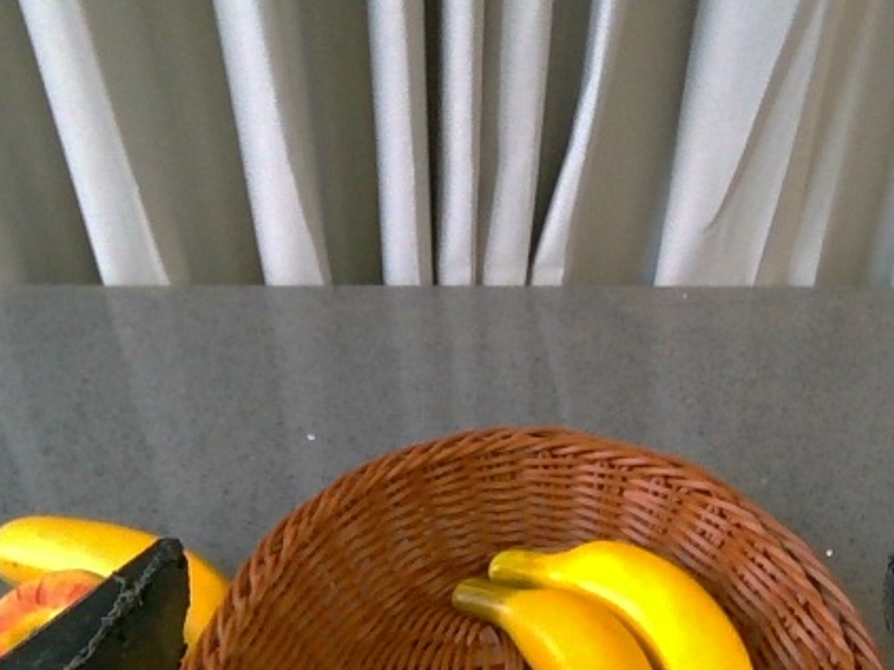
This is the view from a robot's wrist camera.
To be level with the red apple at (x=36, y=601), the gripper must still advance 177mm.
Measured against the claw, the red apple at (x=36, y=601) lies left.
